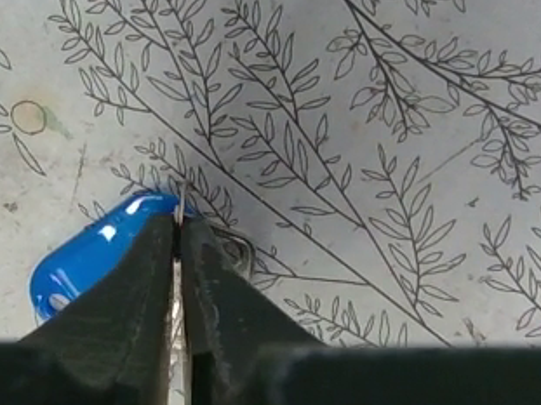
I'd like to know which is nearer the camera: the point at (235,299) or the point at (174,39). Answer in a sentence.

That's the point at (235,299).

Find the depth of the point located at (73,265). Tell me briefly.

Looks like 157 millimetres.

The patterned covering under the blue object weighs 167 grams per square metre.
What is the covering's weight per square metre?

167 grams

From the point at (399,219), how far is the point located at (73,265)? Answer in a sentence.

I'd say 74 millimetres.

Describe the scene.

Dark gripper fingers reach in from the bottom edge over a pale surface patterned with thin, leafy branches. A glossy blue object with a small hole lies at the left of the fingers, and looped metal, partly hidden, shows on their other side.

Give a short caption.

Gripper over a blue object on leaf-patterned surface

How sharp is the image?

Somewhat soft and low resolution

